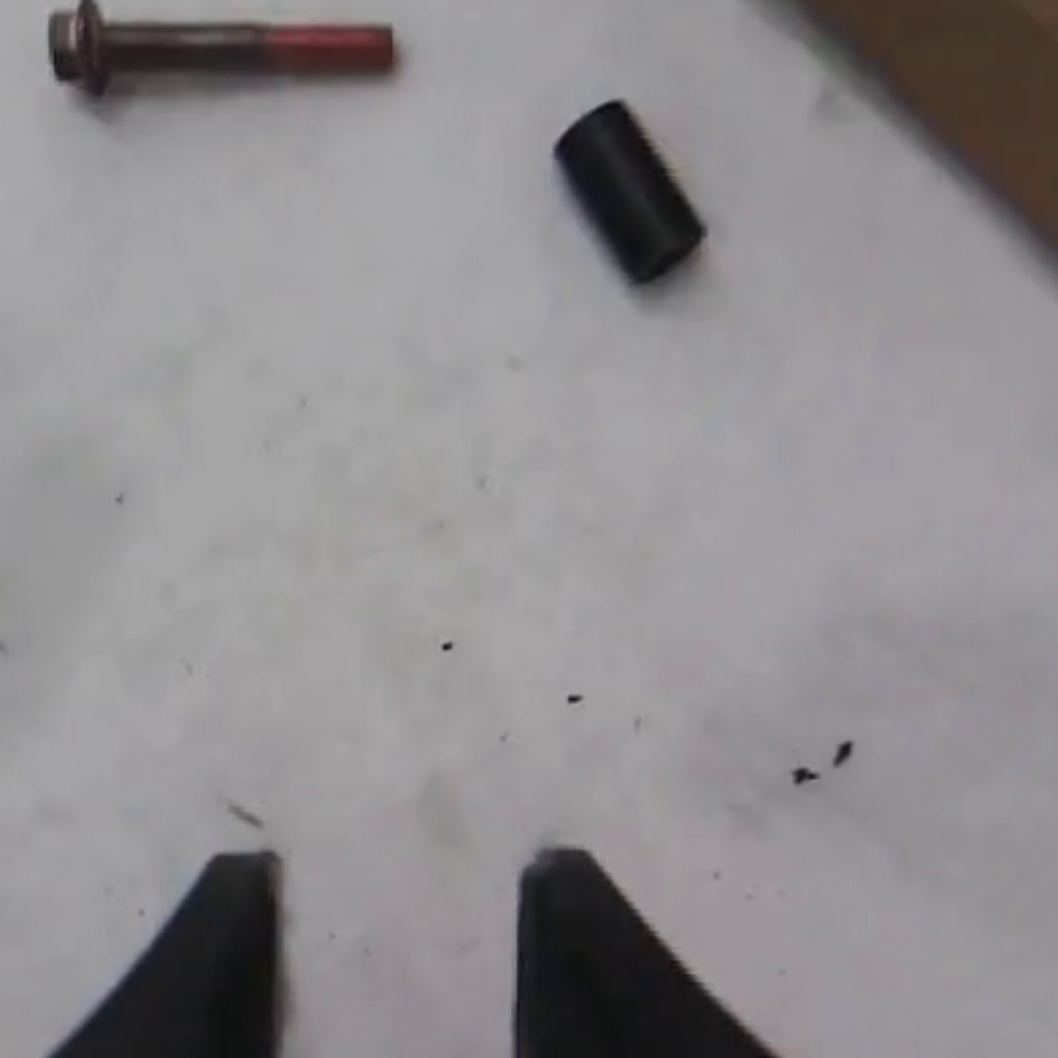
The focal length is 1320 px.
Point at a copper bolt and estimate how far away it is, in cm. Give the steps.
Location: (87, 47)
Endpoints: (50, 44), (374, 73)
Apparent size = √((374 - 50)² + (73 - 44)²) = 325 px
True size ≈ 7.1 cm
Depth = focal length · true size / apparent size = 1320 · 7.1 / 325 = 28.8 cm
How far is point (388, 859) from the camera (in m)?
0.292
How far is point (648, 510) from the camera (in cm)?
29.2
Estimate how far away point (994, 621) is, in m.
0.284
